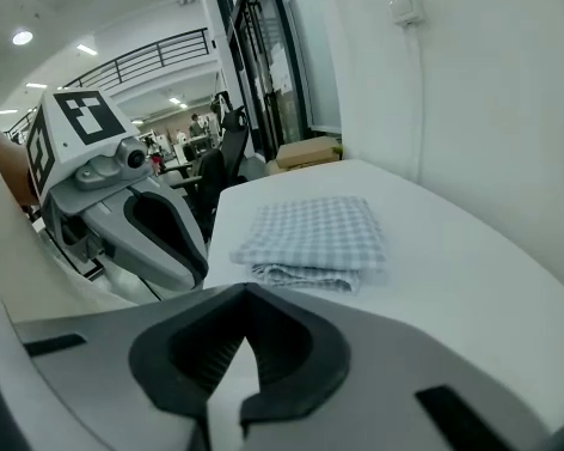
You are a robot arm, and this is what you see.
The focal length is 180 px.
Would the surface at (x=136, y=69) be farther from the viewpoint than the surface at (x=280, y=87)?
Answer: yes
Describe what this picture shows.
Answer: A folded blue and white checked cloth lies on a white table, with one gripper in the foreground, another at the left carrying black and white markers, and a large indoor workspace behind.
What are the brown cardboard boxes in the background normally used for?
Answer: They are normally used for packing, storing or shipping things.
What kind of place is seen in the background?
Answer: It is a large indoor workspace with ceiling lights and a railed upper level.
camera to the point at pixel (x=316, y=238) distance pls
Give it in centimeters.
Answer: 32.1 centimetres
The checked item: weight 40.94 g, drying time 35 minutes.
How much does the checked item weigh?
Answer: The checked item weighs 40.94 g.
